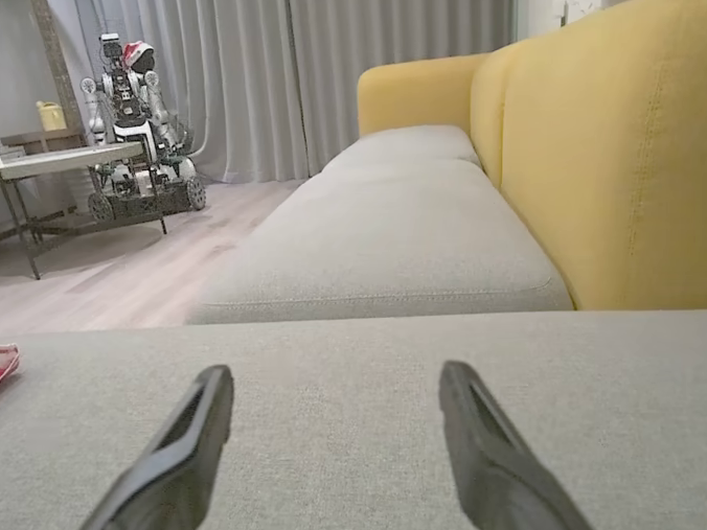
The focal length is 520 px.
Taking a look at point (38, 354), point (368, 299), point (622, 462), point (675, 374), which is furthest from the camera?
point (368, 299)

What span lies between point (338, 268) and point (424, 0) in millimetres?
3061

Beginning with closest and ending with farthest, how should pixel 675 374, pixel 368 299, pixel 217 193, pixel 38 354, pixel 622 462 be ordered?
pixel 622 462 < pixel 675 374 < pixel 38 354 < pixel 368 299 < pixel 217 193

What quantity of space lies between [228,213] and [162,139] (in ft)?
1.893

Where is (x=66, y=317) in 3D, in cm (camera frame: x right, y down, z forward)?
(-93.2, 17.1, 164.9)

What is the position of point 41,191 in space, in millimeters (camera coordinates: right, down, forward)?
(-1839, -433, 3009)

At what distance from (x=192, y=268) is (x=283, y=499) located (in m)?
1.817

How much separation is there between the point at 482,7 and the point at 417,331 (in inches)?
129.75

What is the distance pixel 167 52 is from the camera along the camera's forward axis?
3.680 metres

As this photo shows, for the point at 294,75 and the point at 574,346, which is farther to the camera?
the point at 294,75

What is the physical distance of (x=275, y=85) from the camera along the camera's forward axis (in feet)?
11.928

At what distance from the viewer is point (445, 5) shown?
10.819ft

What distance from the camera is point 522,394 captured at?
367mm

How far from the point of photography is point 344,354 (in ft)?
1.454

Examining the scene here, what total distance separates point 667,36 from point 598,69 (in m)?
0.129

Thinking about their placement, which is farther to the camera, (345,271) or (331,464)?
(345,271)

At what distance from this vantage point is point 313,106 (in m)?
3.637

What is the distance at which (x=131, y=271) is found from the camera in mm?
2039

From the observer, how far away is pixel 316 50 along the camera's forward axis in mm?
3520

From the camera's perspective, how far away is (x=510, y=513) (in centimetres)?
7.4

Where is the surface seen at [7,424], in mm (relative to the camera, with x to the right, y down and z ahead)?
(-273, 127, 392)

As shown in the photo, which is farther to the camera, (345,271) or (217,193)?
(217,193)

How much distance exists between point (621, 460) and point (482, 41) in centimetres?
343.2
